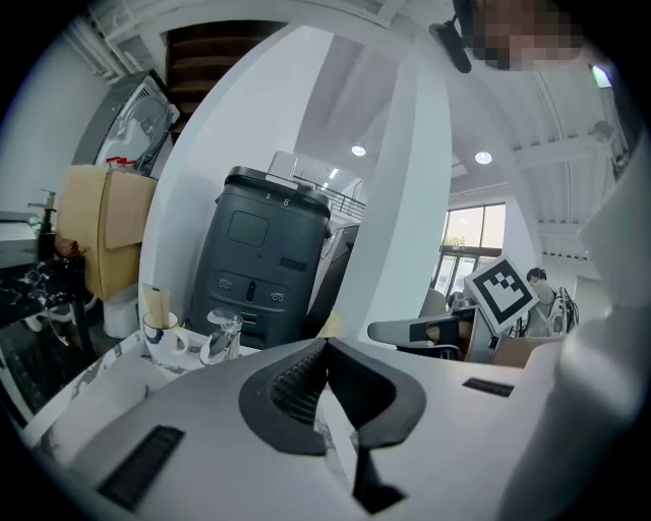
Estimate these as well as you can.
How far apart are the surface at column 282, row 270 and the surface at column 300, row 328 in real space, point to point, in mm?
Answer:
333
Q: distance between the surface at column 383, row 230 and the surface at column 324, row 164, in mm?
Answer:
5952
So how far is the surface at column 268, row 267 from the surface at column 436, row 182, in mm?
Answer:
707
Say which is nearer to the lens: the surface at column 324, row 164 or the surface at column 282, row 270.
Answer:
surface at column 282, row 270
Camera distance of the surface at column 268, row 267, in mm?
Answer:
621
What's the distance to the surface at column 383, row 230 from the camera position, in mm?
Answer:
439
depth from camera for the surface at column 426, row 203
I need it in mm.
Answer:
408
